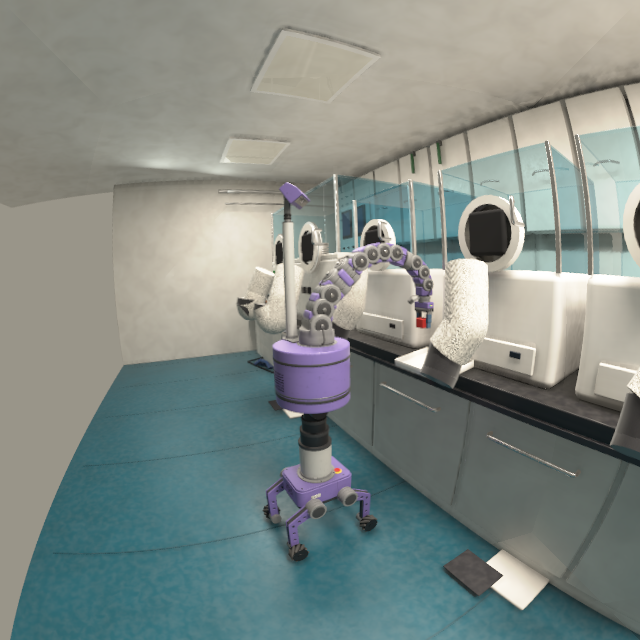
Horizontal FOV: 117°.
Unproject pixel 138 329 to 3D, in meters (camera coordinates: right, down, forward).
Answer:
(-3.109, 0.163, 4.761)

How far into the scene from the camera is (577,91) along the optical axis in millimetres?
1621

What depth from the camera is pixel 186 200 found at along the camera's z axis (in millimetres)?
4822

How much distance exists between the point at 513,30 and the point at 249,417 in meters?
4.01

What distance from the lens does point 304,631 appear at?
0.84 m

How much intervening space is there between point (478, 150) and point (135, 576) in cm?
446.1

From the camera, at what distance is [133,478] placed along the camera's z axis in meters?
1.83

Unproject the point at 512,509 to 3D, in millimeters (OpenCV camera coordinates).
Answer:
(908, 894, 1096)

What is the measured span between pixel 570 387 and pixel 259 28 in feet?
8.99

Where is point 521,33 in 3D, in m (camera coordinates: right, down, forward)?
(1.406, -1.999, 1.195)

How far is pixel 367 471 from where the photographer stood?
2047 mm

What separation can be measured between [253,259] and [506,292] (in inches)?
190.51

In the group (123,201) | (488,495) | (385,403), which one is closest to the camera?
(488,495)

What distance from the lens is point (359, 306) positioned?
183.4cm

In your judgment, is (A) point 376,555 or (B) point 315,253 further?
(B) point 315,253

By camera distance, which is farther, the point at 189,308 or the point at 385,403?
the point at 189,308

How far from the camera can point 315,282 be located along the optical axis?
2.86 m

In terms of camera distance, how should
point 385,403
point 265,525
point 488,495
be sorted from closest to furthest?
point 488,495, point 265,525, point 385,403

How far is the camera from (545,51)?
1.29 metres

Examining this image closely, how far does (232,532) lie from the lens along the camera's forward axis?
4.749ft

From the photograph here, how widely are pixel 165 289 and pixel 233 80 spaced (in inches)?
146.20

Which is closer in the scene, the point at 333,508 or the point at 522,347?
the point at 522,347

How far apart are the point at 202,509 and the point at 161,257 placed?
14.253 feet
